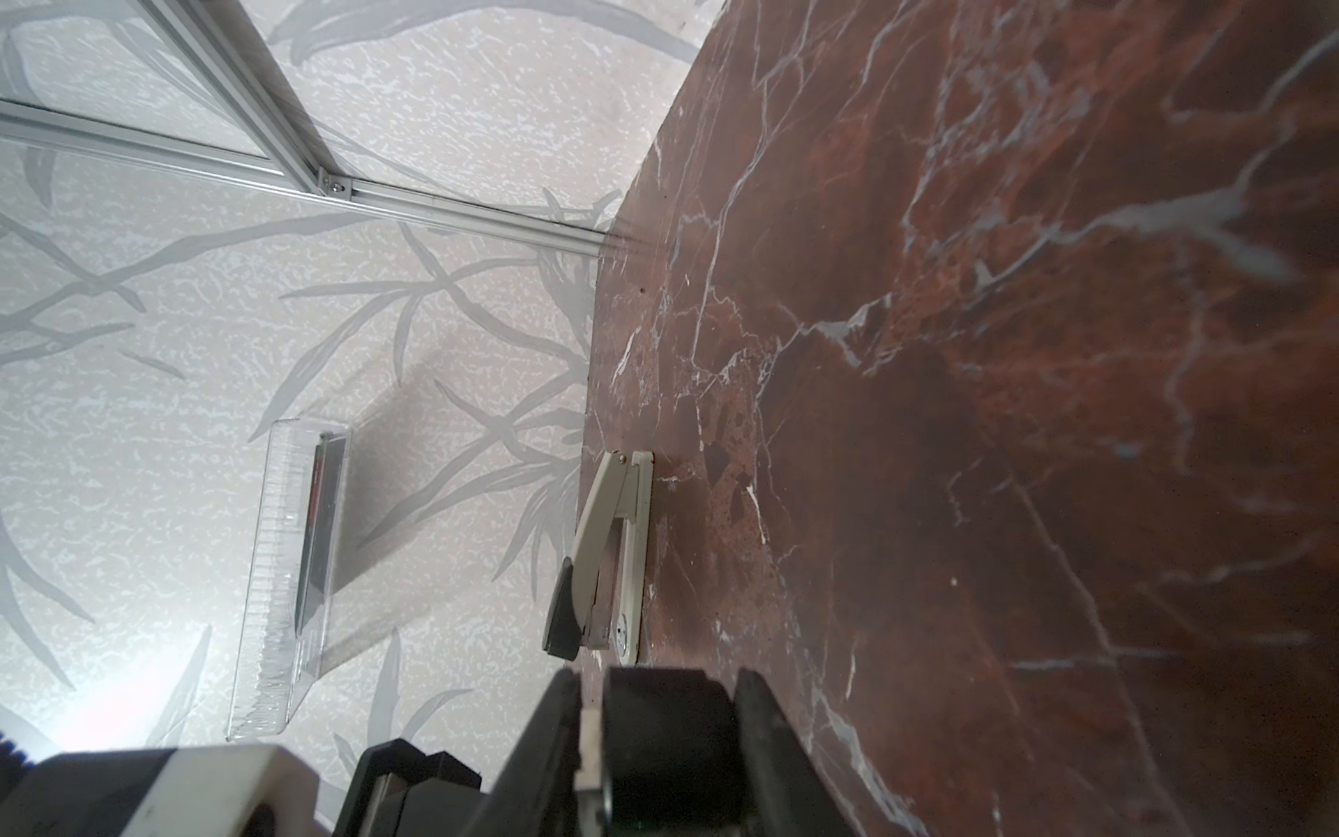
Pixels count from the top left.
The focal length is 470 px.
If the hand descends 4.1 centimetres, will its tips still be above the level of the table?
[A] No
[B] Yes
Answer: [B] Yes
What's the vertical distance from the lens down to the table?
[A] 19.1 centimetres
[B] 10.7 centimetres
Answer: [B] 10.7 centimetres
